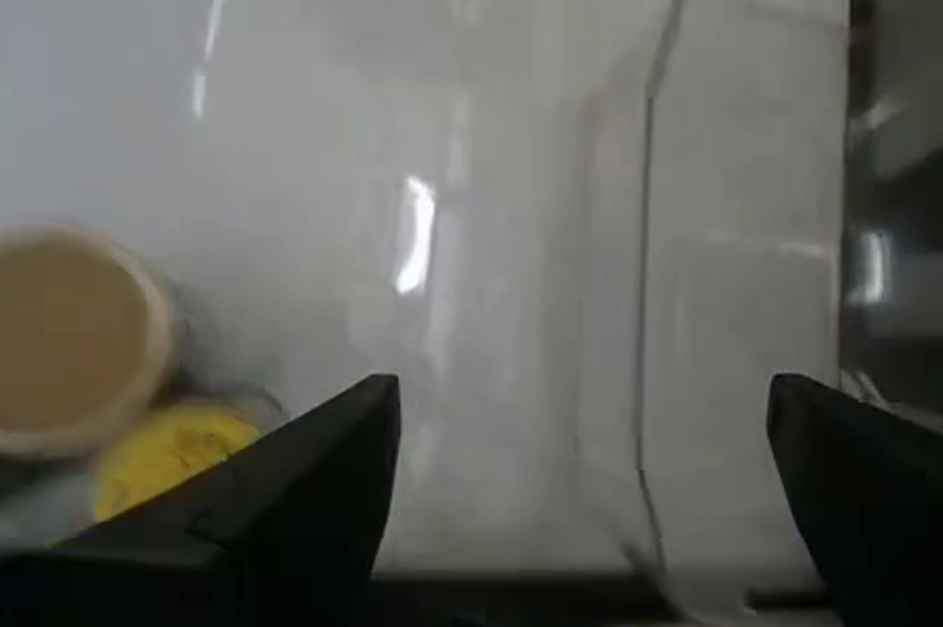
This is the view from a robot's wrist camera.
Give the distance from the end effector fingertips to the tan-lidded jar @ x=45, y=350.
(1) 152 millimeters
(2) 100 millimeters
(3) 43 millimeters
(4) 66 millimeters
(1) 152 millimeters
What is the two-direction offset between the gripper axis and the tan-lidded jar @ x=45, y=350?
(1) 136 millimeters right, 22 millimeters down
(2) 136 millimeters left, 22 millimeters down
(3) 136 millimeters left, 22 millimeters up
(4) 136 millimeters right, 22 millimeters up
(2) 136 millimeters left, 22 millimeters down
